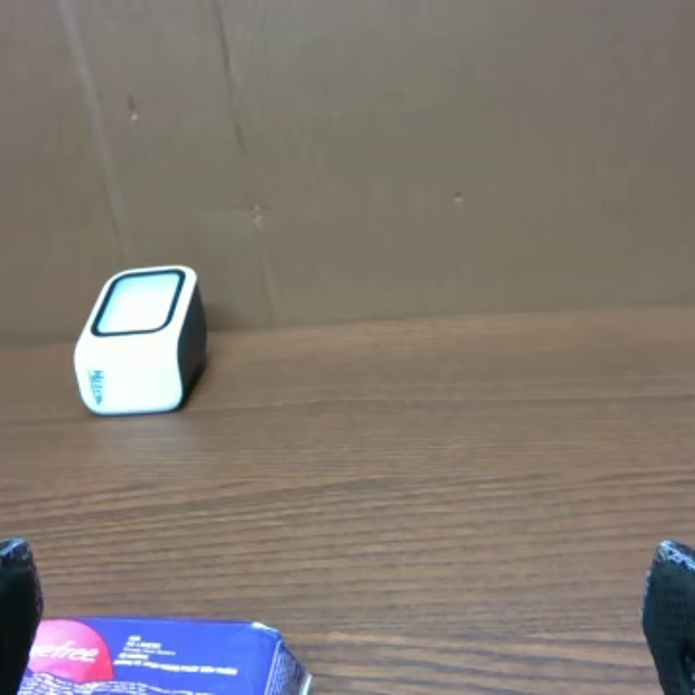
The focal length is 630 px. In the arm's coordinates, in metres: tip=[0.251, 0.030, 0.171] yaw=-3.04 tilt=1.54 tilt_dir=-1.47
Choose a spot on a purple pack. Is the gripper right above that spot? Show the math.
Purple pack: pixel (97, 655)
Going straight down, the gripper lands: below the picture
Offset right in the picture ≈ -0.107 m
Offset up in the picture ≈ 0.087 m
Picture right, in the arm's axes = (cos(yaw), sin(yaw)) = (cos(-3.04), sin(-3.04)) = (-0.995, -0.101)
Picture up, in the arm's axes = (-sin(yaw), cos(yaw)) = (0.101, -0.995)
Move = offset right · picture right + offset up · picture up = -0.107 · (-0.995, -0.101) + 0.087 · (0.101, -0.995) = (0.115, -0.076) m
Target = tip + move = (0.251, 0.030) + (0.115, -0.076) = (0.366, -0.046) m
Distance to move = √(0.115² + (-0.076)²) = 0.138 m
Lined up (within 0.02 m)? 0.138 ≥ 0.02, so no
